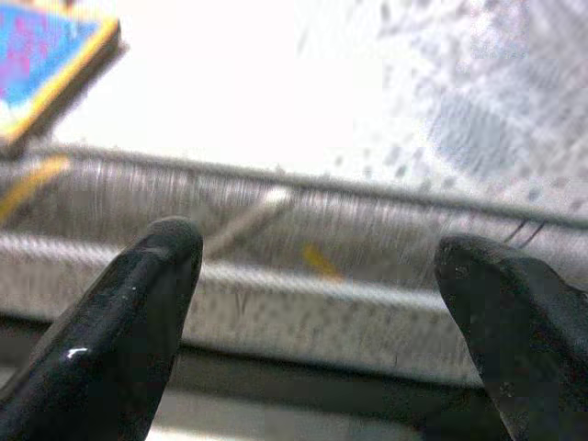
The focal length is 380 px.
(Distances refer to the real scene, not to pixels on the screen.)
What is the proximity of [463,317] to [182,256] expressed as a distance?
0.068m

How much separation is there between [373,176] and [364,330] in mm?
119

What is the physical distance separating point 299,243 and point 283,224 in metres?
0.016

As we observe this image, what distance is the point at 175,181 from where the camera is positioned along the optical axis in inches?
8.93

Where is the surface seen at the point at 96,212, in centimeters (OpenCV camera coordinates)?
(-12.6, -0.6, 23.4)

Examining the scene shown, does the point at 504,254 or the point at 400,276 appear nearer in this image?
the point at 504,254

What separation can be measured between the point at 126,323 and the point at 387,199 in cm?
18.7

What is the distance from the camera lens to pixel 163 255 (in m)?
0.074

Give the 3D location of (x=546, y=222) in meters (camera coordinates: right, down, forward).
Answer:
(0.147, 0.001, 0.219)

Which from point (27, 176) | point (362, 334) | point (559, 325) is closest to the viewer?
point (559, 325)

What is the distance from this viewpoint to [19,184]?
0.227 m

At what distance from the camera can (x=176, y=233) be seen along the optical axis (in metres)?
0.086

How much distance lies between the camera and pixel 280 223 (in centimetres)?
23.0

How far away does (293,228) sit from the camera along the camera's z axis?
0.230 metres

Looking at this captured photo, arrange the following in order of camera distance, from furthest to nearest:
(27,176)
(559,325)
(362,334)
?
(362,334) → (27,176) → (559,325)

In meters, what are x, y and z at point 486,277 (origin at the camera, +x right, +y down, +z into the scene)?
(0.040, 0.012, 0.078)

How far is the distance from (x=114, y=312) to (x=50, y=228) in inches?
8.84

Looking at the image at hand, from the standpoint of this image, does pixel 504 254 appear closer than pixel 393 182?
Yes

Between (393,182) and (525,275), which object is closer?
(525,275)

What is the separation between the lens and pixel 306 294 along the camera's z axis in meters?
0.252

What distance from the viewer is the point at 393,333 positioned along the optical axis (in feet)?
0.898

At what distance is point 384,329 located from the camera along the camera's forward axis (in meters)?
0.271

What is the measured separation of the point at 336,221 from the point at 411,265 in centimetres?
5.5
